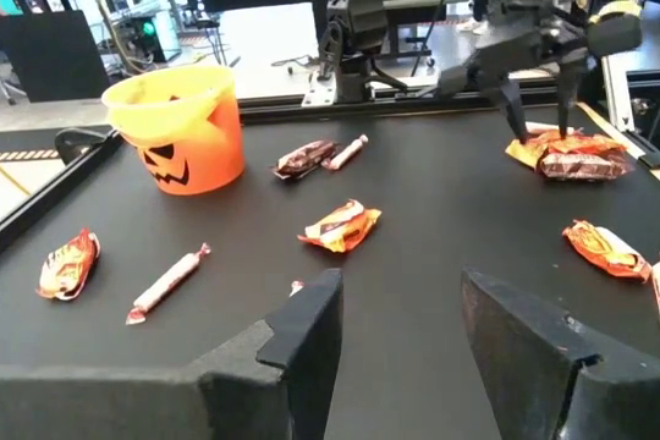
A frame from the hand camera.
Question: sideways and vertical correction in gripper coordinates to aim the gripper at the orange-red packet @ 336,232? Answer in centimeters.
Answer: left 3.8 centimeters, then down 7.6 centimeters

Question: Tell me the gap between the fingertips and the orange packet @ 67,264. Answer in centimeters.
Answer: ~37.1 centimeters

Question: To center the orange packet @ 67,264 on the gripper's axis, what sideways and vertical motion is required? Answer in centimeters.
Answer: left 28.0 centimeters, then down 10.0 centimeters

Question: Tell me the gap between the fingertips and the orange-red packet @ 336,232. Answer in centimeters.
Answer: ~25.5 centimeters

